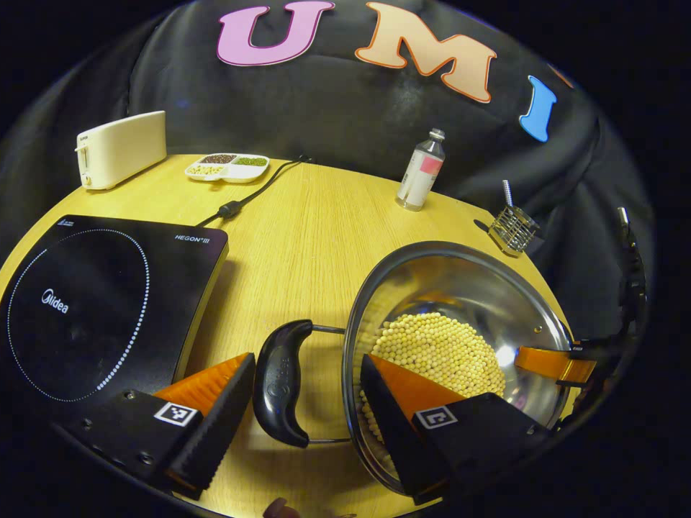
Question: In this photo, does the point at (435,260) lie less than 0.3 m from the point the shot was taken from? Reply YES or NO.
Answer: YES

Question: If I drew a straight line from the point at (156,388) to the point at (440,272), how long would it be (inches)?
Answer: 9.3

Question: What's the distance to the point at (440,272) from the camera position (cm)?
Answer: 20.6

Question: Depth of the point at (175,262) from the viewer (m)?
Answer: 0.131

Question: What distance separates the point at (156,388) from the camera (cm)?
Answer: 6.9

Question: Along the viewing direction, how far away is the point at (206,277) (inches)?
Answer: 5.2

